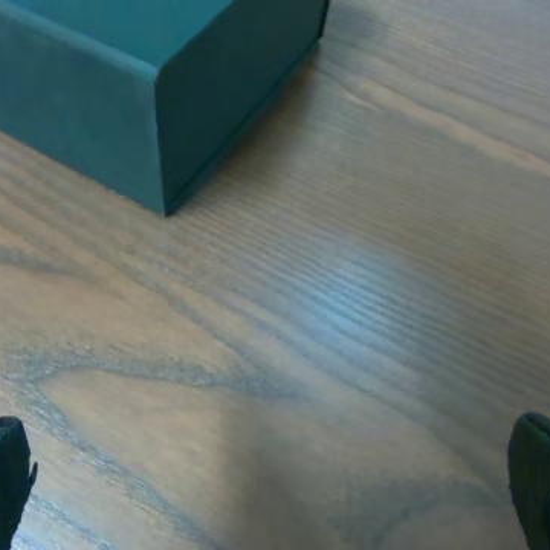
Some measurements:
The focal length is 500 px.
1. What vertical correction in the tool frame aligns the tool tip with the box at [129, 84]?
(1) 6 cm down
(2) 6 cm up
2
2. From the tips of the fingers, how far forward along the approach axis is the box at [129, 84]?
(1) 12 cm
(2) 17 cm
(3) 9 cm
1
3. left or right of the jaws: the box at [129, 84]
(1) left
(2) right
1
